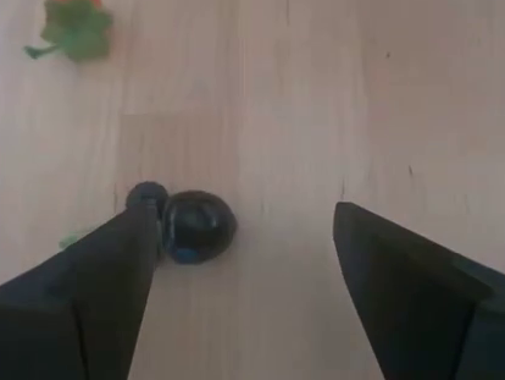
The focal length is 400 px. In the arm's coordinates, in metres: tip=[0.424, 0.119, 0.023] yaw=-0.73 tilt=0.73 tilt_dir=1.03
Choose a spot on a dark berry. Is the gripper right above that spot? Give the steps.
Dark berry: at (195, 226)
Where the gripper would land: (258, 241)
Offset right in the picture ~ -0.018 m
Offset up in the picture ~ 0.004 m
Picture right, in the arm's axes = (cos(yaw), sin(yaw)) = (cos(-0.73), sin(-0.73)) = (0.745, -0.667)
Picture up, in the arm's axes = (-sin(yaw), cos(yaw)) = (0.667, 0.745)
Move = offset right * picture right + offset up * picture up = -0.018 * (0.745, -0.667) + 0.004 * (0.667, 0.745) = (-0.011, 0.015) m
New position = tip + move = (0.424, 0.119) + (-0.011, 0.015) = (0.413, 0.134) m
Distance to move = sqrt((-0.011)**2 + 0.015**2) = 0.019 m
Lined up (within 0.02 m)? 0.019 < 0.02, so yes
